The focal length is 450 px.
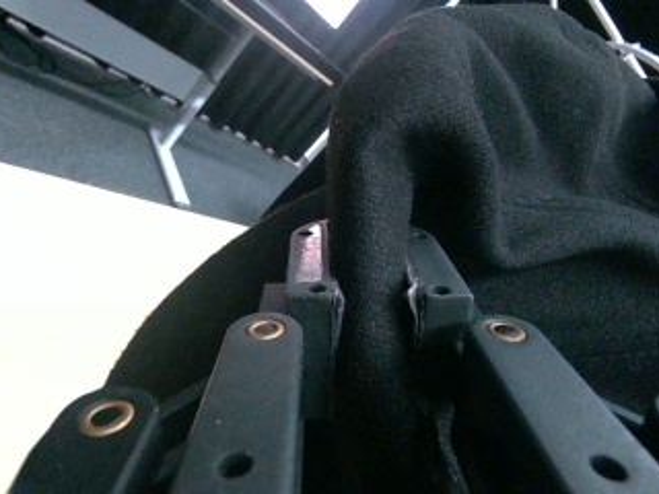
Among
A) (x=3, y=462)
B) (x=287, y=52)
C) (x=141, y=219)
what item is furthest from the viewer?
(x=287, y=52)

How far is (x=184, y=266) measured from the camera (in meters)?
0.506

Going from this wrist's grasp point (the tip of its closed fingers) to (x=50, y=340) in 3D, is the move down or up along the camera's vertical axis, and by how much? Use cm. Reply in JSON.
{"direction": "down", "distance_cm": 6.3}

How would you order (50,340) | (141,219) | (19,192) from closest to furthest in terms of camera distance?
(50,340), (19,192), (141,219)

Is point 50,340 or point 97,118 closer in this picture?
point 50,340

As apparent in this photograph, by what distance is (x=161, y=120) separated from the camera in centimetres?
206.3

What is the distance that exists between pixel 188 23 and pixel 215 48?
5.55 inches

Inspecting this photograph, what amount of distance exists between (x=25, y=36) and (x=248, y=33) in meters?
0.908

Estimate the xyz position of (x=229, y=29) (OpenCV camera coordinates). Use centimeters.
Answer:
(-41.2, -89.3, 182.0)

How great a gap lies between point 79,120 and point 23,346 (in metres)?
1.570

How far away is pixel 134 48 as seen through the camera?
1587 millimetres

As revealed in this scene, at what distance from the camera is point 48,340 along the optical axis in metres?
0.329

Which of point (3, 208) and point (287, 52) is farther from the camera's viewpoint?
point (287, 52)

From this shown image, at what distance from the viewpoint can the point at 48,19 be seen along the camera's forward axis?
142.8 centimetres

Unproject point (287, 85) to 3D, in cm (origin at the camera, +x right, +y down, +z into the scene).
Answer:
(-22.3, -84.6, 233.3)

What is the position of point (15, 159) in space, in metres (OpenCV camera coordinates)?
(-0.906, -0.252, 1.254)

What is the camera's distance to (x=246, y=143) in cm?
264.4

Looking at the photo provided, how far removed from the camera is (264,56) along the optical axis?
2.164m

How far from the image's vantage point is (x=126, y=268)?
437 millimetres

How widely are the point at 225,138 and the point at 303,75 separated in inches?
21.81

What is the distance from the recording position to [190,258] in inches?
20.63

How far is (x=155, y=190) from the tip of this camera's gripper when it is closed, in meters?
1.673

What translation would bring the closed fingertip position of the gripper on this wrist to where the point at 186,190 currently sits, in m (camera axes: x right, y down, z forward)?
(-0.584, -0.236, 1.672)

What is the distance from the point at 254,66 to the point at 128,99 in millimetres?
616

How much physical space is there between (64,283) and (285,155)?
2.428 m

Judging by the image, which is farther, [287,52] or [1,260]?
[287,52]
